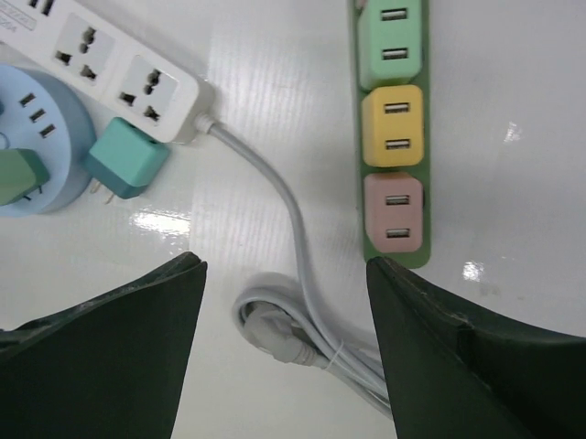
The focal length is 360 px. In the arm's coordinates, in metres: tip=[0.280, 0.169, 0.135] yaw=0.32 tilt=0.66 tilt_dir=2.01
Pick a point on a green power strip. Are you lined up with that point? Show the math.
Green power strip: at (416, 260)
Where the gripper would land if it went straight down: (301, 206)
Offset right in the picture ≈ 0.080 m
Offset up in the picture ≈ -0.030 m
Picture right, in the arm's axes = (cos(yaw), sin(yaw)) = (cos(0.32), sin(0.32)) = (0.949, 0.315)
Picture up, in the arm's axes = (-sin(yaw), cos(yaw)) = (-0.315, 0.949)
Move = offset right × picture right + offset up × picture up = 0.080 × (0.949, 0.315) + (-0.030) × (-0.315, 0.949) = (0.085, -0.003) m
New position = tip + move = (0.280, 0.169) + (0.085, -0.003) = (0.365, 0.166) m
Distance to move = √(0.085² + (-0.003)²) = 0.085 m
Lined up (within 0.02 m)? 0.085 ≥ 0.02, so no
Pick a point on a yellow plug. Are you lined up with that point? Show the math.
Yellow plug: at (391, 109)
Where the gripper would land if it went straight down: (301, 206)
Offset right in the picture ≈ 0.049 m
Offset up in the picture ≈ 0.065 m
Picture right, in the arm's axes = (cos(yaw), sin(yaw)) = (cos(0.32), sin(0.32)) = (0.949, 0.315)
Picture up, in the arm's axes = (-sin(yaw), cos(yaw)) = (-0.315, 0.949)
Move = offset right × picture right + offset up × picture up = 0.049 × (0.949, 0.315) + 0.065 × (-0.315, 0.949) = (0.026, 0.077) m
New position = tip + move = (0.280, 0.169) + (0.026, 0.077) = (0.306, 0.246) m
Distance to move = √(0.026² + 0.077²) = 0.081 m
Lined up (within 0.02 m)? 0.081 ≥ 0.02, so no
